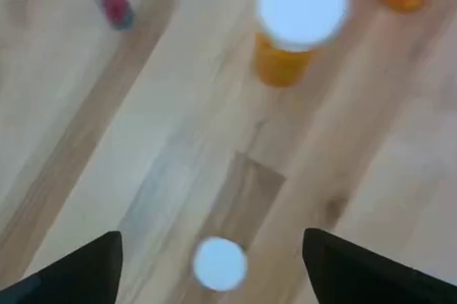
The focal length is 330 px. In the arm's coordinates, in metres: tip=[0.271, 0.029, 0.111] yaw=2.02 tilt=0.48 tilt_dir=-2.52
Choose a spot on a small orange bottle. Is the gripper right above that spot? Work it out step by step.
Small orange bottle: pixel (219, 262)
Spot straight below the gripper: (211, 238)
Gap right in the picture ≈ 0.004 m
Gap up in the picture ≈ -0.012 m
Picture right, in the arm's axes = (cos(yaw), sin(yaw)) = (cos(2.02), sin(2.02)) = (-0.434, 0.901)
Picture up, in the arm's axes = (-sin(yaw), cos(yaw)) = (-0.901, -0.434)
Move = gap right · picture right + gap up · picture up = 0.004 · (-0.434, 0.901) + (-0.012) · (-0.901, -0.434) = (0.009, 0.009) m
New position = tip + move = (0.271, 0.029) + (0.009, 0.009) = (0.280, 0.038) m
Distance to move = √(0.009² + 0.009²) = 0.013 m
Lined up (within 0.02 m)? 0.013 < 0.02, so yes
